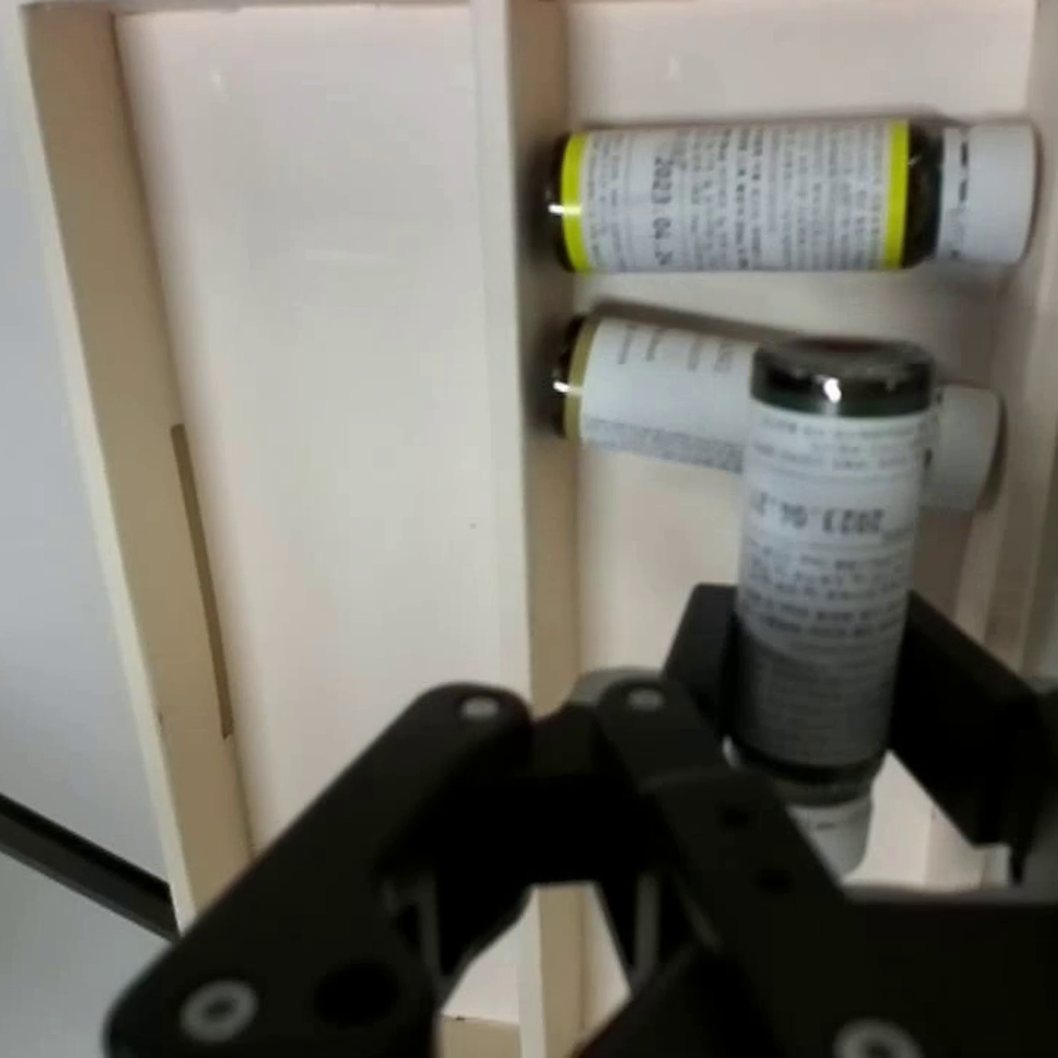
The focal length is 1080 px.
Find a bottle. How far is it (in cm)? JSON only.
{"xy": [788, 196], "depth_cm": 17.2}
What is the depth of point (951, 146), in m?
0.170
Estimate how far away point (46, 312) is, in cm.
23.7
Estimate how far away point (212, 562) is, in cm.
25.1
